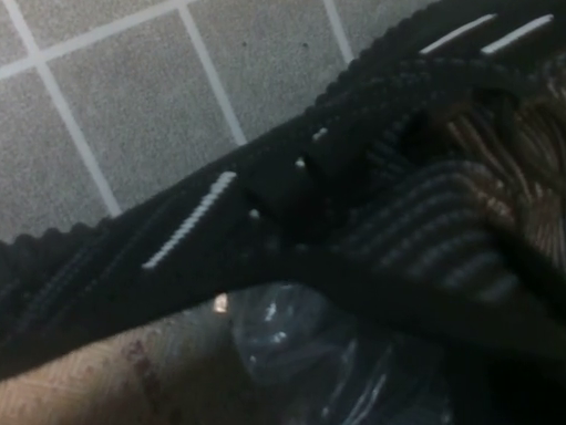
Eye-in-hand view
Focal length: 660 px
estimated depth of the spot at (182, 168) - 0.175 m
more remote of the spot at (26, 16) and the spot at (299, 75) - The spot at (299, 75)
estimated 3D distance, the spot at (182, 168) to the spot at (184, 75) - 0.024 m
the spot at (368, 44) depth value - 0.189 m
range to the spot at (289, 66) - 0.182 m
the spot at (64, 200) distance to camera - 0.167 m
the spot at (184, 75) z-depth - 0.173 m
